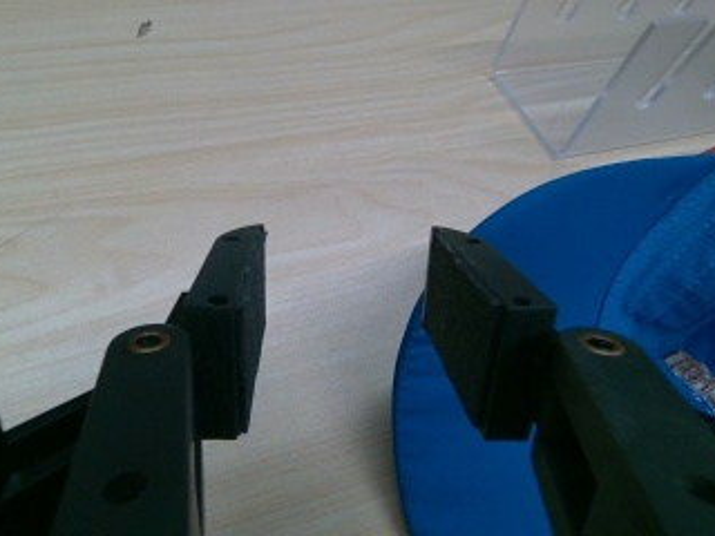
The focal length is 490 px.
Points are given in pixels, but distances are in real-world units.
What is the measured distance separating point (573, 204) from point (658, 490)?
95mm

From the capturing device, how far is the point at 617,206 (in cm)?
14.1

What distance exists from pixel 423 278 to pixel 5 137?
0.581 feet

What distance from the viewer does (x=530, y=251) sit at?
0.126 meters

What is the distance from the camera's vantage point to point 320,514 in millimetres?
133

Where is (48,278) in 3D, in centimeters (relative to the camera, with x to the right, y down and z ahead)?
(-10.5, 0.3, 15.5)

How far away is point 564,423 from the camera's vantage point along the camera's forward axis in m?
0.073

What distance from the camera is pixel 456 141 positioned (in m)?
0.232

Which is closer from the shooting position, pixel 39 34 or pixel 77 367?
pixel 77 367

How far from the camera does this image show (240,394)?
8.2 cm

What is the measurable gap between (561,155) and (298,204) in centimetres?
12.9

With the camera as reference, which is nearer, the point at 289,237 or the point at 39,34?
the point at 289,237

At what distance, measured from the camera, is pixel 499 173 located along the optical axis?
0.739 ft

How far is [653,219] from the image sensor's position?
0.149 m

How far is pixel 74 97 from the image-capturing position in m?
0.203

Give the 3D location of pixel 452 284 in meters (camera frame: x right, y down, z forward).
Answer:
(0.018, 0.003, 0.096)

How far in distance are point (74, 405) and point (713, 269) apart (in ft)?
0.556

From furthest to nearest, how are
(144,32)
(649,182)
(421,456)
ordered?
(144,32)
(649,182)
(421,456)

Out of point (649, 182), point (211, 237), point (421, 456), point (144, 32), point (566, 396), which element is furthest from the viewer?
point (144, 32)

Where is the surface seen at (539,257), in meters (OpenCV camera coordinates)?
(0.046, -0.003, 0.128)

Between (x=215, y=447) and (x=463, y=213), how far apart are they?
13.3 centimetres

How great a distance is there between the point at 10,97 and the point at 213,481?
0.185m

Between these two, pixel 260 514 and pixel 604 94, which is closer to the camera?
pixel 260 514
